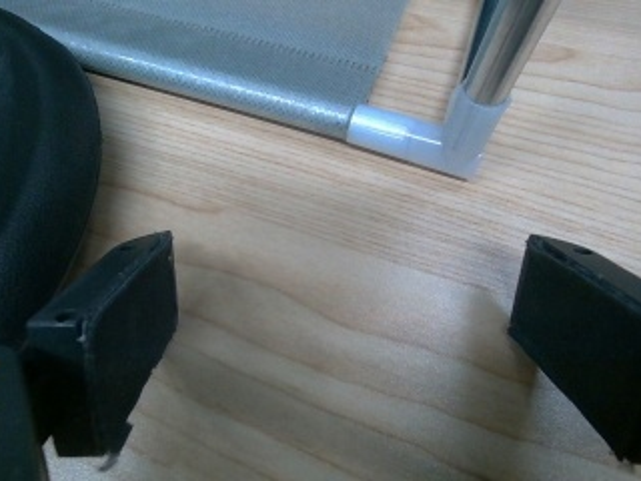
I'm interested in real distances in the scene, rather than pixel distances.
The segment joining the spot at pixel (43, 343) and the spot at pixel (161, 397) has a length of 4.2 centimetres.
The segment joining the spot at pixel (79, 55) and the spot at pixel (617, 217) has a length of 16.5 centimetres.
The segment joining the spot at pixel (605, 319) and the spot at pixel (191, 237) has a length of 9.1 centimetres.
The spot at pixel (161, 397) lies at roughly 9.5 centimetres from the camera.
